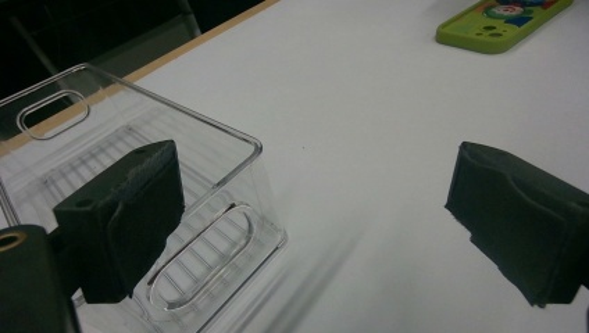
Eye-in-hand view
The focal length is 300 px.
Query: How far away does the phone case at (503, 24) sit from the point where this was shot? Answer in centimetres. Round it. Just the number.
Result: 32
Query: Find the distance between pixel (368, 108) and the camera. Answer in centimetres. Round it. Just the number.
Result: 27
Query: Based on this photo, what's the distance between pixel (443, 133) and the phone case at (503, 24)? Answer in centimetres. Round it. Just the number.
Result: 19
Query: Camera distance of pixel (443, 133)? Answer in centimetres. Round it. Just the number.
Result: 23
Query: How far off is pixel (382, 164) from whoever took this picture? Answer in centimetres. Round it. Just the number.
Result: 22
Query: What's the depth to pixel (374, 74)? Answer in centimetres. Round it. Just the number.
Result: 31
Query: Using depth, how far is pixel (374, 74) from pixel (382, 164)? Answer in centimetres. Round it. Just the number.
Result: 13
